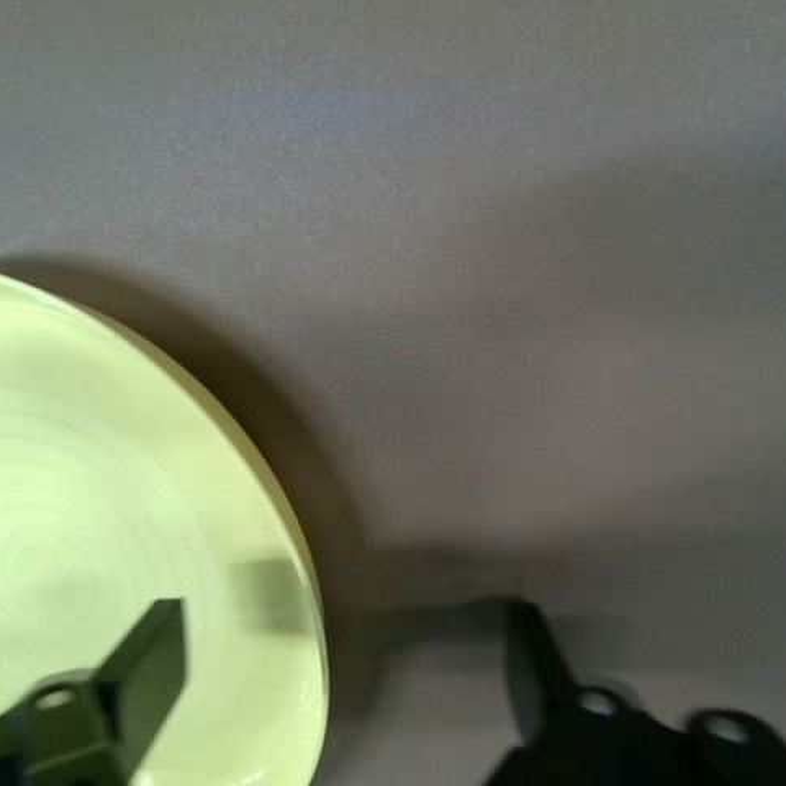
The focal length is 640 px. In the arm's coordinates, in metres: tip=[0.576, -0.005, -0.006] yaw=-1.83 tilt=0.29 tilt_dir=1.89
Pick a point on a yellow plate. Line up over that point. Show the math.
Yellow plate: pixel (59, 482)
Spot straight below the gripper: (352, 626)
Error right in the picture ≈ -0.078 m
Error up in the picture ≈ 0.035 m
Picture right, in the arm's axes = (cos(yaw), sin(yaw)) = (cos(-1.83), sin(-1.83)) = (-0.256, -0.967)
Picture up, in the arm's axes = (-sin(yaw), cos(yaw)) = (0.967, -0.256)
Move = error right × picture right + error up × picture up = -0.078 × (-0.256, -0.967) + 0.035 × (0.967, -0.256) = (0.054, 0.066) m
Goal = tip + move = (0.576, -0.005) + (0.054, 0.066) = (0.630, 0.061) m
Distance to move = √(0.054² + 0.066²) = 0.085 m
Lined up to begin with (within 0.02 m)? 0.085 ≥ 0.02, so no
